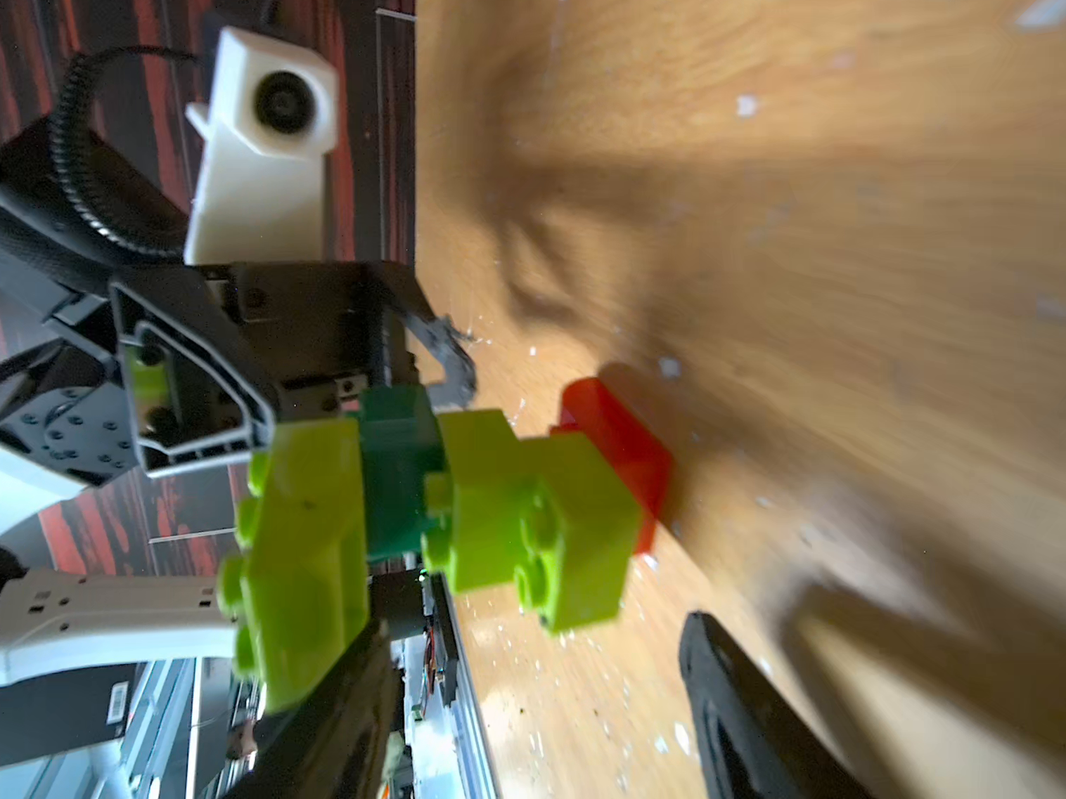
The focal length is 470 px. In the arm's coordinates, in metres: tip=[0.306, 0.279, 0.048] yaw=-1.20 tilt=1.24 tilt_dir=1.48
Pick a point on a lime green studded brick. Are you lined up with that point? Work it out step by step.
Lime green studded brick: at (296, 583)
Going straight down, the gripper lands at: (706, 603)
Gap right in the image ≈ -0.007 m
Gap up in the image ≈ 0.015 m
Image right, in the arm's axes = (cos(yaw), sin(yaw)) = (cos(-1.20), sin(-1.20)) = (0.362, -0.932)
Image up, in the arm's axes = (-sin(yaw), cos(yaw)) = (0.932, 0.362)
Move = gap right × image right + gap up × image up = -0.007 × (0.362, -0.932) + 0.015 × (0.932, 0.362) = (0.011, 0.012) m
Goal = tip + move = (0.306, 0.279) + (0.011, 0.012) = (0.317, 0.291) m
Distance to move = √(0.011² + 0.012²) = 0.016 m
Lined up (within 0.02 m)? 0.016 < 0.02, so yes
